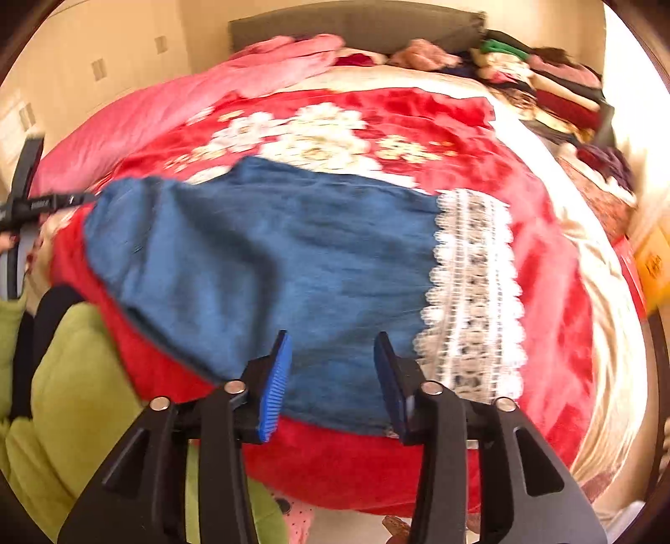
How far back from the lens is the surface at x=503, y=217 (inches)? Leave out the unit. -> 7.5
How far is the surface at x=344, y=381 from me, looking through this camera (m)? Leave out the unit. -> 0.144
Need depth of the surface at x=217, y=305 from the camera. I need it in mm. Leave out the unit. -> 178
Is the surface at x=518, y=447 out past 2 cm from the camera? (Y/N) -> Y
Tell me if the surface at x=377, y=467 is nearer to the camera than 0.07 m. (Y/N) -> N
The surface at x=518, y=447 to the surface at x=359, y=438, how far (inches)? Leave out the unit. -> 4.3
